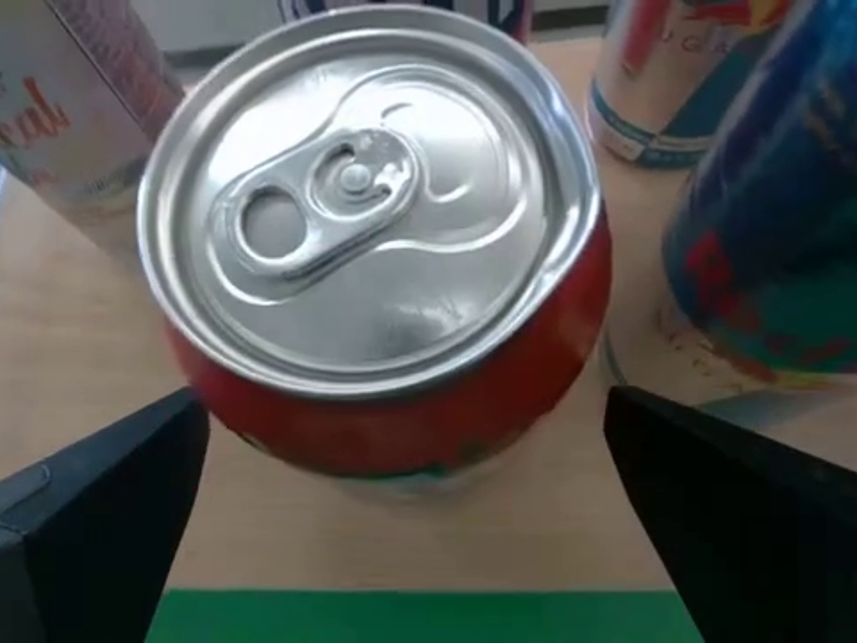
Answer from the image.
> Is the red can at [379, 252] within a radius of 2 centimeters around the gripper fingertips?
No
